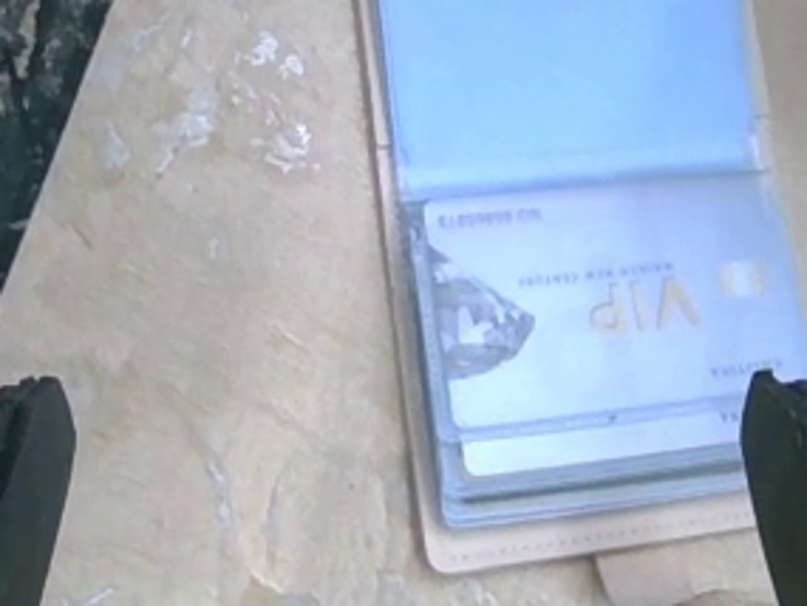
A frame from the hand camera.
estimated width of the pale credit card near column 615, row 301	5.6 centimetres
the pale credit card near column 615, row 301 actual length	9.2 centimetres
